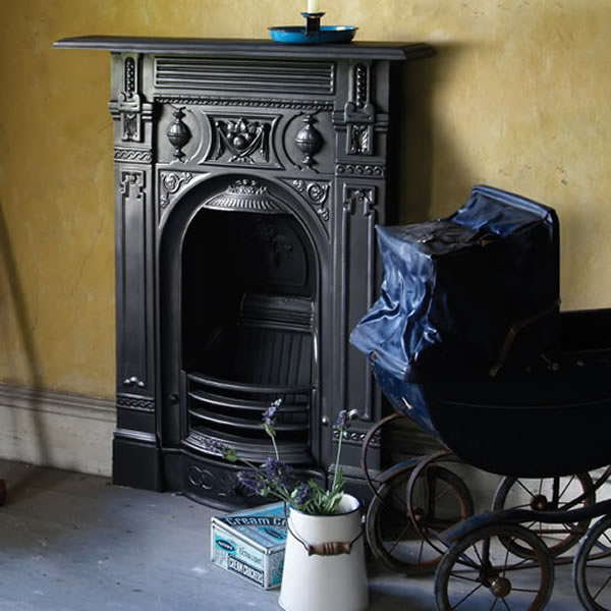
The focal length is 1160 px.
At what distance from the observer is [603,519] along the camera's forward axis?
317 centimetres

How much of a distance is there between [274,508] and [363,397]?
458mm

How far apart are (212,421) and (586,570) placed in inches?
53.1

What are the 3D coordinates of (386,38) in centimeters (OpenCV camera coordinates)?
(26, -85, 368)

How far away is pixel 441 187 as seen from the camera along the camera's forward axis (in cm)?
370

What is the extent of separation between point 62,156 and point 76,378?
0.83 metres

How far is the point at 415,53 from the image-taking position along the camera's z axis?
349cm

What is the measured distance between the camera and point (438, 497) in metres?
3.71

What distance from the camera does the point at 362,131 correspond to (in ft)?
11.8

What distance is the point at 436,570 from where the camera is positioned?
3340 mm

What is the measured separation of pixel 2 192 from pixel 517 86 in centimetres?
195

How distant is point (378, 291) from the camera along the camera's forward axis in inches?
145

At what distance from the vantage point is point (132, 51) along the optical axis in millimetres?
3758

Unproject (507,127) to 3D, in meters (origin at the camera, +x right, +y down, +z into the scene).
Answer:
(0.63, -0.55, 3.59)

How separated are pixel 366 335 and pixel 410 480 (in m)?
0.49

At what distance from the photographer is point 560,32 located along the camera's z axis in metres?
3.48

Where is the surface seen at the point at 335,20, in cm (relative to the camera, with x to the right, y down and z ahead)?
(10, -92, 374)

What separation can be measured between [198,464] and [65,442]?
65cm

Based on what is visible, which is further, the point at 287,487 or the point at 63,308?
the point at 63,308
